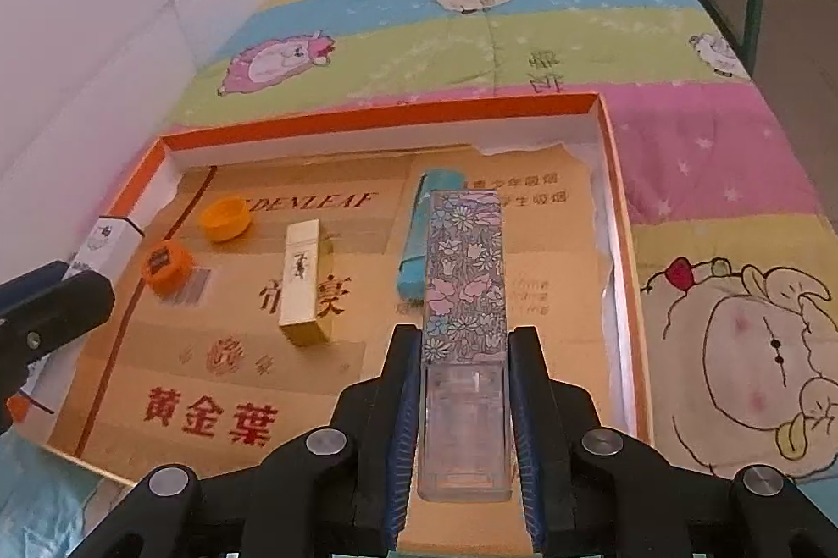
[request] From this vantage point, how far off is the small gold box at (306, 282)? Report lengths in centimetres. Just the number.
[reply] 22.4
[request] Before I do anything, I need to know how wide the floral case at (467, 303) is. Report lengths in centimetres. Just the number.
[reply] 1.9
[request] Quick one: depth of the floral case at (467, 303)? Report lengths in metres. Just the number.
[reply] 0.121
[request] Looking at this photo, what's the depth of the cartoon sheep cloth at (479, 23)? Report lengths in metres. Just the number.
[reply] 0.438
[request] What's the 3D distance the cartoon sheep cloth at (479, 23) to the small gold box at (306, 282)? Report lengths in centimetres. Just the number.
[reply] 30.0
